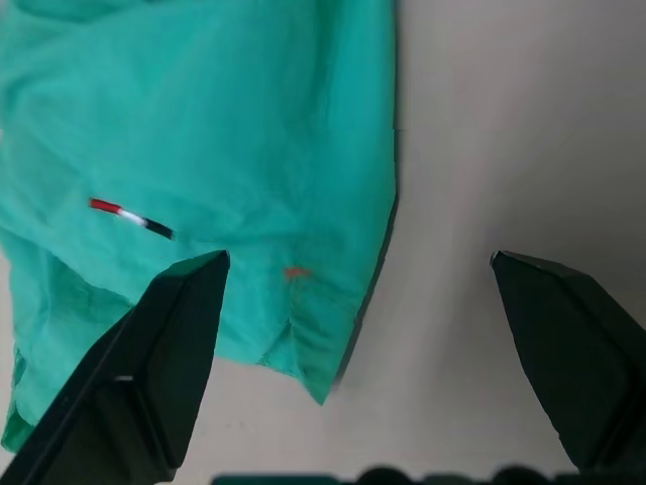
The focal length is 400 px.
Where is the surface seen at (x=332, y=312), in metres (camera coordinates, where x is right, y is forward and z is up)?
(0.004, 0.135, -0.023)

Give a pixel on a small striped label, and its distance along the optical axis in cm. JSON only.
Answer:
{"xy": [130, 215], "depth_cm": 15.4}

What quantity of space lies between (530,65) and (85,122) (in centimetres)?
15.9

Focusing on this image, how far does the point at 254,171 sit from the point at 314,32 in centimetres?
4.7

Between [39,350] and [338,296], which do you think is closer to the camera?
[338,296]

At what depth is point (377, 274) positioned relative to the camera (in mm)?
131

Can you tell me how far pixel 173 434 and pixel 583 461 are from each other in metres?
0.073

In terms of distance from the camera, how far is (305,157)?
0.132m

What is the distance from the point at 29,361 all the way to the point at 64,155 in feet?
0.504

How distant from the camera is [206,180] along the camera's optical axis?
0.456 ft

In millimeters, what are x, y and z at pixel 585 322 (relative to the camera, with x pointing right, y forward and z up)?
(46, 68, -13)

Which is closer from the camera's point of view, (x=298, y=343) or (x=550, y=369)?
(x=550, y=369)

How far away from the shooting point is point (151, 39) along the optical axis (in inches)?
5.62

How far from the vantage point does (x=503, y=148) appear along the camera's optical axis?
10.5 centimetres

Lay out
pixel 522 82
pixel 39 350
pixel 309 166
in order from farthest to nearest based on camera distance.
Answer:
pixel 39 350 → pixel 309 166 → pixel 522 82

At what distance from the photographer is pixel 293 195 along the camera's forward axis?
0.444ft

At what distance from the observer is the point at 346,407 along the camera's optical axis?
0.452 ft

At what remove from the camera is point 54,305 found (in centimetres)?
21.3
